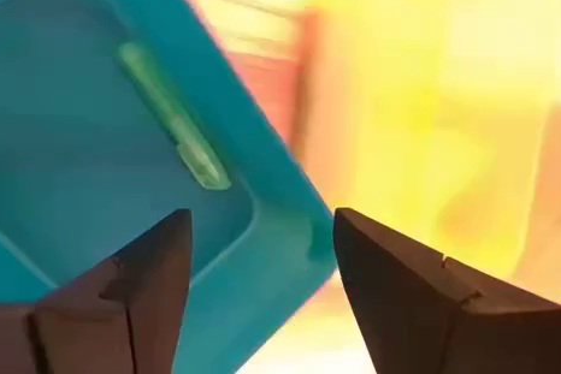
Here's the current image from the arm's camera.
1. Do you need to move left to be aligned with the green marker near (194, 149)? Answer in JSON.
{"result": true}
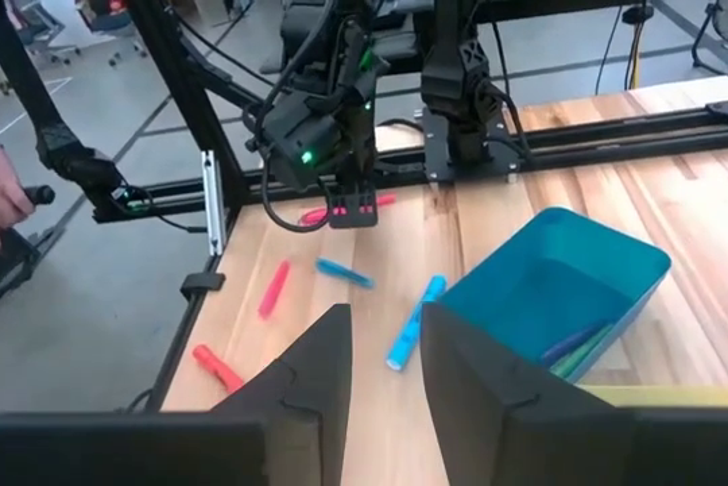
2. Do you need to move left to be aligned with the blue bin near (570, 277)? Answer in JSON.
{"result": false}
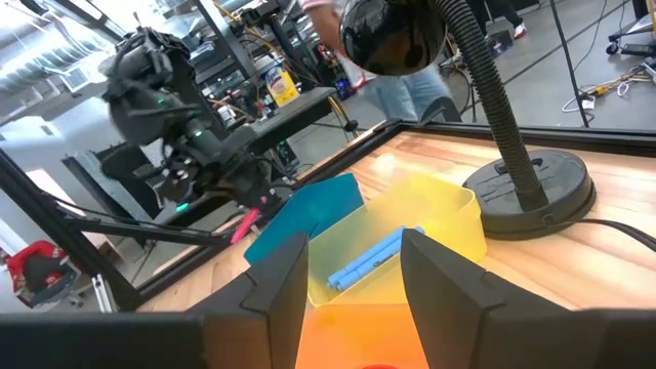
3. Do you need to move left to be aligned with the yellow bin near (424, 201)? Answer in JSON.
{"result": false}
